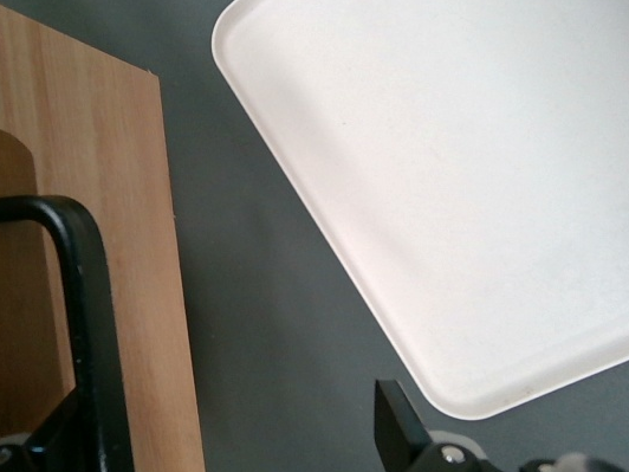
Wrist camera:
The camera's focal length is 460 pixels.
Prompt: distance from fingertips to the black handle at pixel (93, 337), in centimetres?
Response: 5.5 cm

